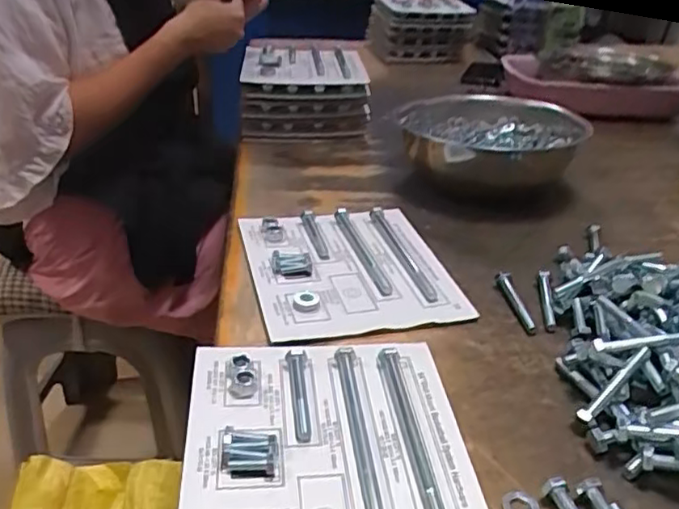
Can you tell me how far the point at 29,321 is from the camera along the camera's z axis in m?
0.990

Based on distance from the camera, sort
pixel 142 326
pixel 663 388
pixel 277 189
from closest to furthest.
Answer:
pixel 663 388 < pixel 277 189 < pixel 142 326

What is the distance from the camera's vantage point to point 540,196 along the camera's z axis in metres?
0.822

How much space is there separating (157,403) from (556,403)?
71.9 cm

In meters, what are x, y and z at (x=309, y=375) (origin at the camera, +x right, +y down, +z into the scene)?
(-0.023, 0.095, 0.492)

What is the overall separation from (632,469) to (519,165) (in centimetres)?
45.7

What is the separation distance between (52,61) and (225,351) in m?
0.441

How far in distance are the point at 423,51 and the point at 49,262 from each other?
116.1 centimetres

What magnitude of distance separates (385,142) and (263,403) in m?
0.662

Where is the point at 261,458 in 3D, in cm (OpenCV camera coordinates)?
(-5.1, 13.4, 41.2)

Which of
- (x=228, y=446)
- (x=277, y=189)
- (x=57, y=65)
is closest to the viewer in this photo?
(x=228, y=446)

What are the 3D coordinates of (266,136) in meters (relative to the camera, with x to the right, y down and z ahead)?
(-0.116, -0.187, 0.992)

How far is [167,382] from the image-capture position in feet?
3.307

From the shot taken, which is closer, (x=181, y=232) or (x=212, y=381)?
(x=212, y=381)

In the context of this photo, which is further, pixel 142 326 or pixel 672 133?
pixel 672 133

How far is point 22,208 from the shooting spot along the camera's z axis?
31.46 inches

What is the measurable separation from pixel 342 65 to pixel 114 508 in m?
0.859

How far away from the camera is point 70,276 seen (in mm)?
949

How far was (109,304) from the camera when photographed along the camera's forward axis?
95.7cm

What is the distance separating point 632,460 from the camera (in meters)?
0.432

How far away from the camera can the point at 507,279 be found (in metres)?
0.614

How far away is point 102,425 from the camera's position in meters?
1.485

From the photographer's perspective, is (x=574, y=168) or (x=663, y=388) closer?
(x=663, y=388)
